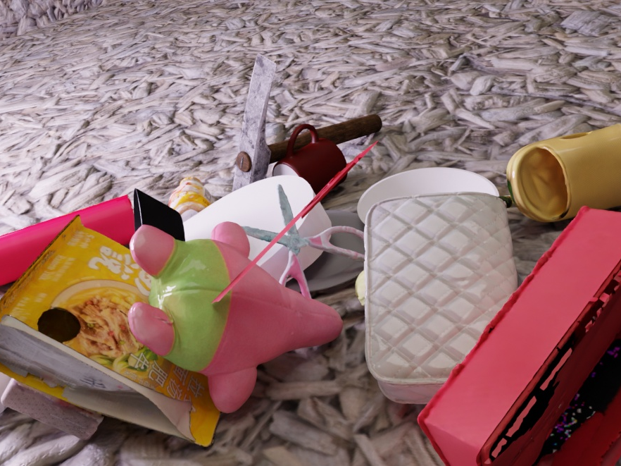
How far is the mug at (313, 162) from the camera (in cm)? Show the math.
Edge pixels: (288, 140), (342, 170)
Actual size ≈ 8.8 cm
Apparent size = √((342 - 288)² + (170 - 140)²) = 62 px
Focal length ≈ 650 px
Distance from the camera = focal length · actual size / apparent size = 650 · 8.8 / 62 = 92.3 cm
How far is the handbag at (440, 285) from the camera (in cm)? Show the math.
Edge pixels: (426, 194), (426, 403)
Actual size ≈ 19.2 cm
Apparent size = 403 - 194 = 209 px
Distance from the camera = focal length · actual size / apparent size = 650 · 19.2 / 209 = 59.7 cm
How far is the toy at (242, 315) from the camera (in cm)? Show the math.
Edge pixels: (136, 230), (279, 356)
Actual size ≈ 18.3 cm
Apparent size = √((279 - 136)² + (356 - 230)²) = 191 px
Distance from the camera = focal length · actual size / apparent size = 650 · 18.3 / 191 = 62.3 cm
